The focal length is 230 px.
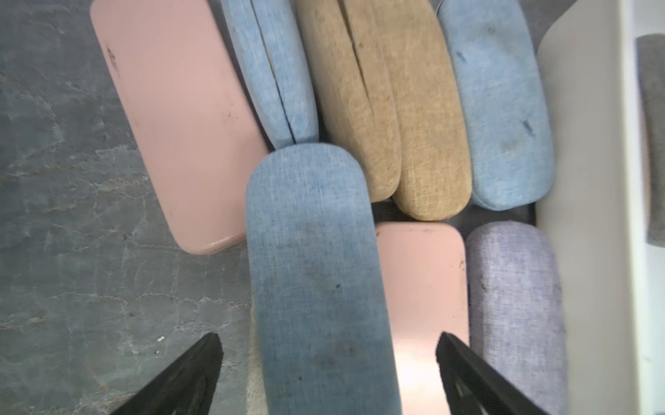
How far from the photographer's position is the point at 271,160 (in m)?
0.110

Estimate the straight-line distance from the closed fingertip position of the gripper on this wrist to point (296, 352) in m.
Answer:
0.016

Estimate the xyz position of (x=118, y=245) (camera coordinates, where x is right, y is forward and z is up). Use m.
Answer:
(-0.141, 0.155, -0.022)

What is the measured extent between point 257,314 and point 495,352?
5.77 inches

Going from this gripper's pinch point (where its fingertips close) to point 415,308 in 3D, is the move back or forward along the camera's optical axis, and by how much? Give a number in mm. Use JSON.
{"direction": "forward", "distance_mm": 50}

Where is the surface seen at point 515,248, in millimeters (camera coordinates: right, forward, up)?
(122, 153, -24)

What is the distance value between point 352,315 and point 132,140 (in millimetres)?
183

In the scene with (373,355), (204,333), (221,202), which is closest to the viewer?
(373,355)

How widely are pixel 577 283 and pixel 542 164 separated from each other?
0.076 m

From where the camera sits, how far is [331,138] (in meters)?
0.138

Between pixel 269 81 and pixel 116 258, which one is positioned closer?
pixel 269 81

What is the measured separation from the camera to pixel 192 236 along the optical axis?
13.3 cm

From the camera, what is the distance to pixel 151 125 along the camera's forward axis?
0.136m

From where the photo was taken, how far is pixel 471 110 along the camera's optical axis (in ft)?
0.546

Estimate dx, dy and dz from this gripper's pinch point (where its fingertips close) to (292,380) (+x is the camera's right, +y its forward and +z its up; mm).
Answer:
(-16, 4, -18)

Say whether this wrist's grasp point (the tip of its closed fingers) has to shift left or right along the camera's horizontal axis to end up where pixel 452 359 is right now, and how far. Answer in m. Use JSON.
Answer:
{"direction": "right", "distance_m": 0.044}

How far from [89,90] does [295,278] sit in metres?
0.195

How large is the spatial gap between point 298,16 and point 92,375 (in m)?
0.245

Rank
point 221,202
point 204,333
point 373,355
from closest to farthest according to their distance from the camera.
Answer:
point 373,355 → point 221,202 → point 204,333

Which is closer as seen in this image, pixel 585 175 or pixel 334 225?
pixel 334 225

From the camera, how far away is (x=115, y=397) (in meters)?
0.148

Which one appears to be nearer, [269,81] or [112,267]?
[269,81]

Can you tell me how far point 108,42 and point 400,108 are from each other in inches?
7.08

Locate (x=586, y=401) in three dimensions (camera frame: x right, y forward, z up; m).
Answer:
(0.161, 0.145, -0.112)

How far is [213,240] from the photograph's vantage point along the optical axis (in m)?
0.134

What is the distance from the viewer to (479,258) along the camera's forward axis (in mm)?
156

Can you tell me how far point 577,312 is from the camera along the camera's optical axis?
0.147 metres
